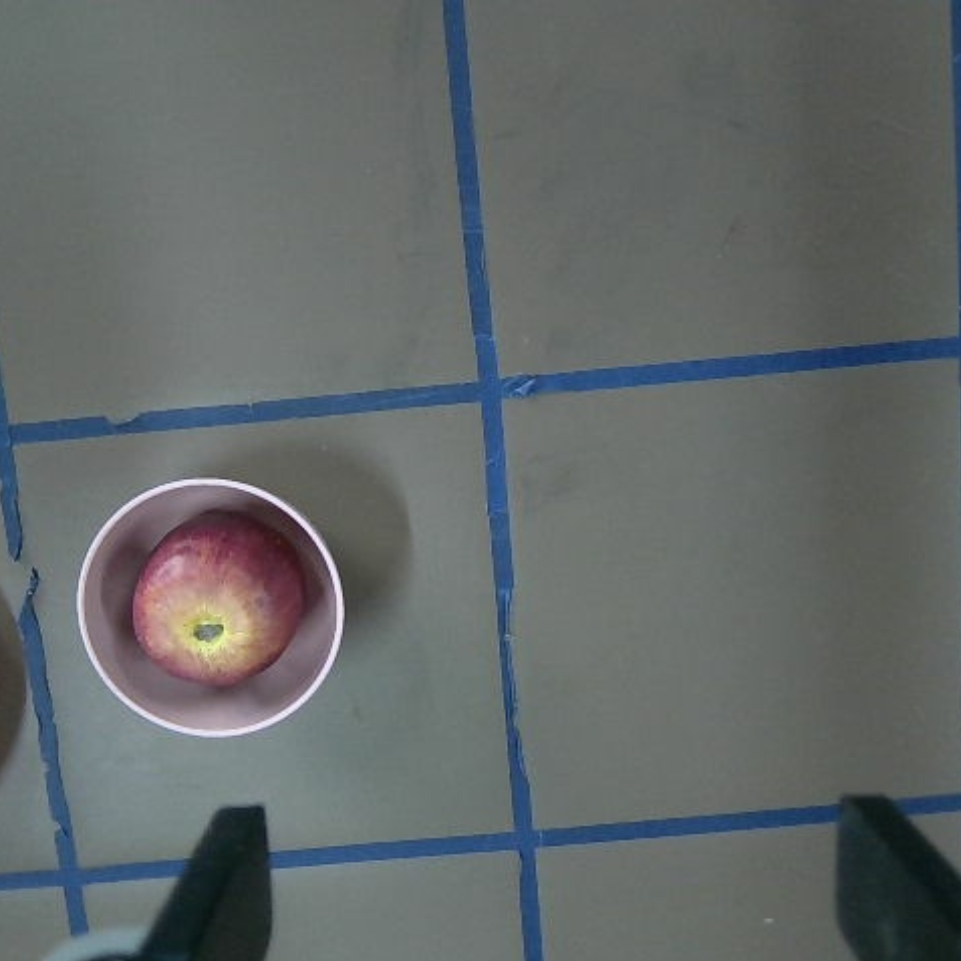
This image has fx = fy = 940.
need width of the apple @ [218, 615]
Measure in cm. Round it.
around 7 centimeters
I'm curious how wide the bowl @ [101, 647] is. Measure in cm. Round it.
around 12 centimeters
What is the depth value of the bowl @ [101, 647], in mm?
around 429 millimeters
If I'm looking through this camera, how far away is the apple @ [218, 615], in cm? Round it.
around 41 centimeters
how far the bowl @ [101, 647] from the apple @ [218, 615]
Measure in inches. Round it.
around 3 inches
